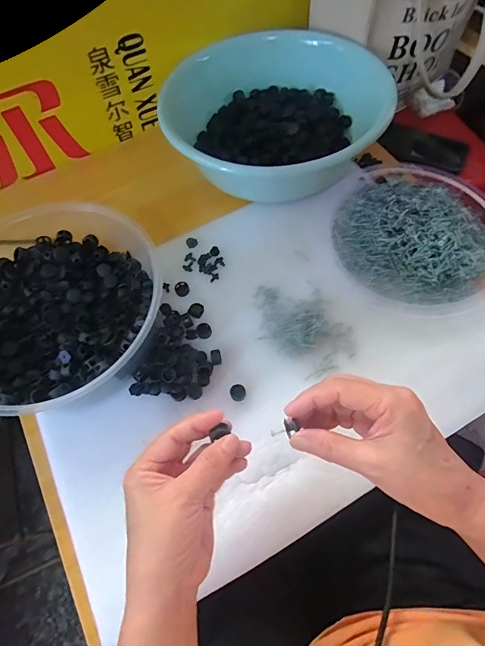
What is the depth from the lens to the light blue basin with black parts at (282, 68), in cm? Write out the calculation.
Opposite edges: (157, 115), (394, 115)
Physical size parallel to the image plane ~ 32.8 cm
Apparent size = 394 - 157 = 237 px
Focal length ~ 390 px
Distance from the camera = focal length * physical size / apparent size = 390 * 32.8 / 237 = 54.0 cm
